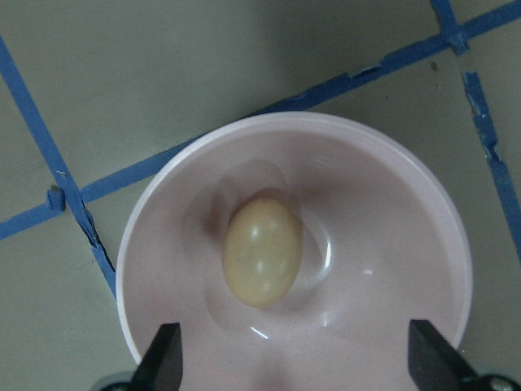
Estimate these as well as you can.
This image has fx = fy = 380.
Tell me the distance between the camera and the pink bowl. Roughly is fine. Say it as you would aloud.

one hundred ninety-nine millimetres

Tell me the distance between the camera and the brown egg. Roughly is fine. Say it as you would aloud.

one hundred ninety-two millimetres

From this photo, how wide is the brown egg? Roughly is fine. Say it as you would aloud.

forty-one millimetres

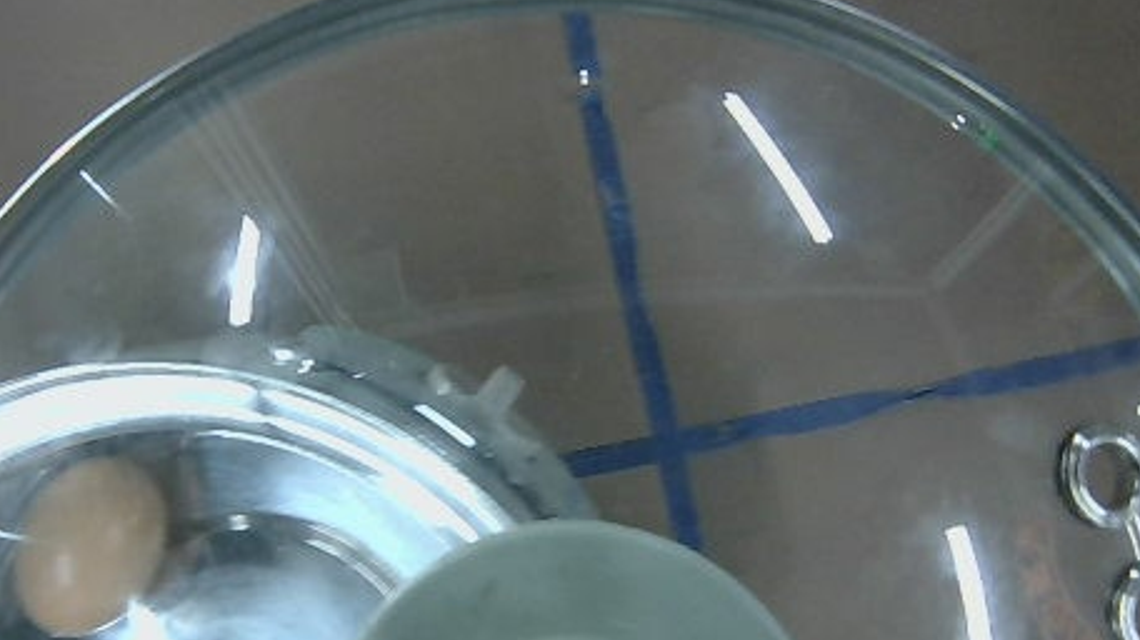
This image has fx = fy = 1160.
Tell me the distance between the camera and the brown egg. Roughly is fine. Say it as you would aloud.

two hundred sixty-six millimetres

